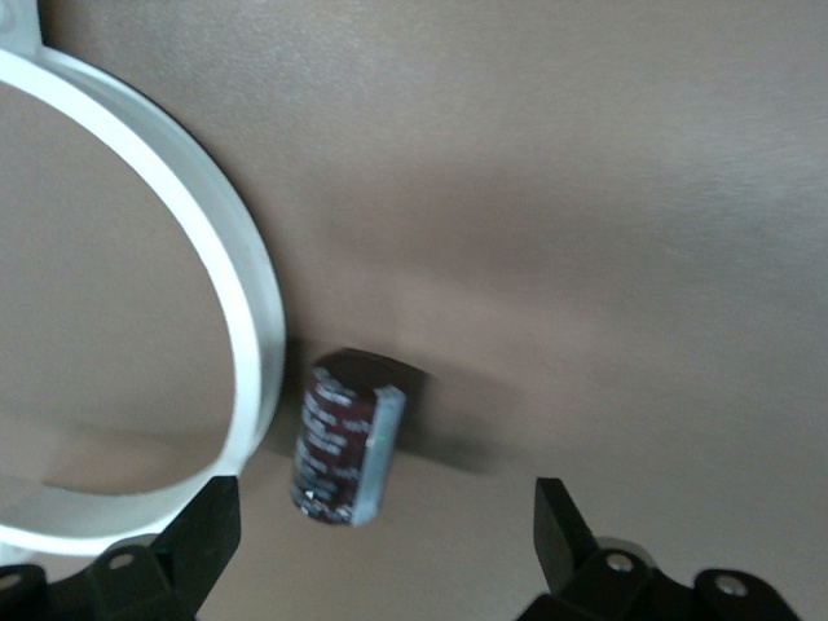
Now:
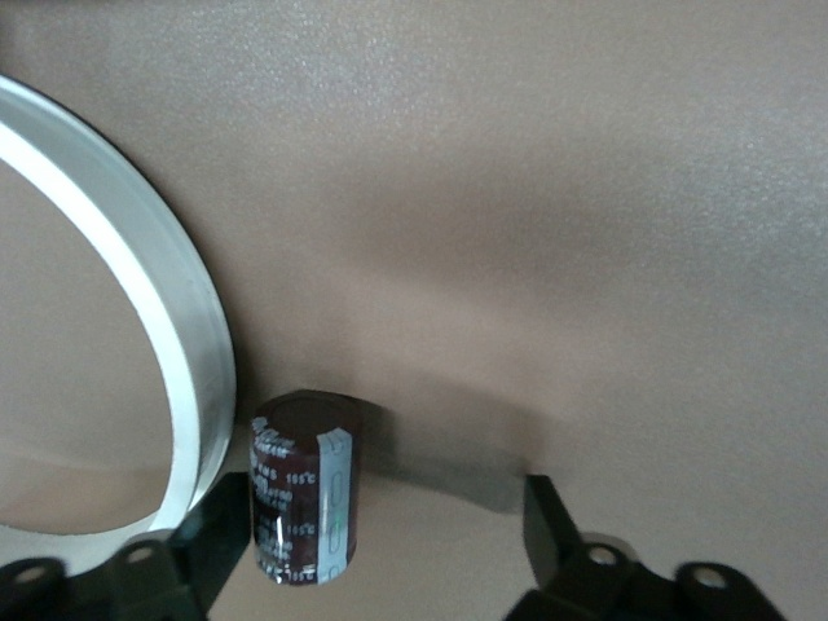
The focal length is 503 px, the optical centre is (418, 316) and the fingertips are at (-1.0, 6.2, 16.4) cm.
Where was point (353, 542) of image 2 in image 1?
[384, 493]
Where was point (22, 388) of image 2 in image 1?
[82, 355]
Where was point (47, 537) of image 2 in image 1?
[99, 498]
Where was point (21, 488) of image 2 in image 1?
[76, 451]
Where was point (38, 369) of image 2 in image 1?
[98, 336]
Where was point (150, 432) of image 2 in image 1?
[204, 394]
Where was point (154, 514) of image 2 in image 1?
[205, 471]
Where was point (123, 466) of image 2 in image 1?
[177, 427]
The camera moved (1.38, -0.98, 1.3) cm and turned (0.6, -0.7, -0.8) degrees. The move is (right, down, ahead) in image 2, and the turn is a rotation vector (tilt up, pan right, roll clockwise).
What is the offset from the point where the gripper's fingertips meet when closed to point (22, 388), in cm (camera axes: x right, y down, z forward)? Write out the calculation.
In image 1: (82, 355)
Lens distortion: small
With the camera's turn undone = (82, 355) rotated by (-0.6, 0.7, 0.8) degrees = (90, 355)
Shift in x = 90 − 22 = 68 px
Pixels from centre = 90 − 418 = -328 px
Depth = (focal length × move right − pixels from centre × move ahead) ÷ shift = (503 × 1.38 − (-328) × 1.3) ÷ 68 = (694.14 − (-426.4)) ÷ 68 = 1120.54 ÷ 68 = 16.5 cm
Right of the camera = (x − centre x) × depth ÷ focal length = (22 − 418) × 16.5 ÷ 503 = -13.0 cm
Down from the camera = (y − centre y) × depth ÷ focal length = (388 − 316) × 16.5 ÷ 503 = 2.4 cm
Offset = (right, down, depth) − fingertips = (-13.0, 2.4, 16.5) − (-1.0, 6.2, 16.4) = (-12.0, -3.8, 0.1) cm
Would the fingertips close on that exact spot? no
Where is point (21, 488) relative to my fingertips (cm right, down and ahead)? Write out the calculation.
In image 1: (76, 451)
Lens distortion: small
With the camera's turn undone = (76, 451) rotated by (-0.6, 0.7, 0.8) degrees = (82, 451)
Shift in x = 82 − 21 = 61 px
Pixels from centre = 82 − 418 = -336 px
Depth = (focal length × move right − pixels from centre × move ahead) ÷ shift = (503 × 1.38 − (-336) × 1.3) ÷ 61 = (694.14 − (-436.8)) ÷ 61 = 1130.94 ÷ 61 = 18.5 cm
Right of the camera ≈ -14.8 cm
Down from the camera ≈ 6.4 cm
Offset = (right, down, depth) − fingertips = (-14.8, 6.4, 18.5) − (-1.0, 6.2, 16.4) = (-13.8, 0.2, 2.1) cm
Would the fingertips close on that exact spot? no
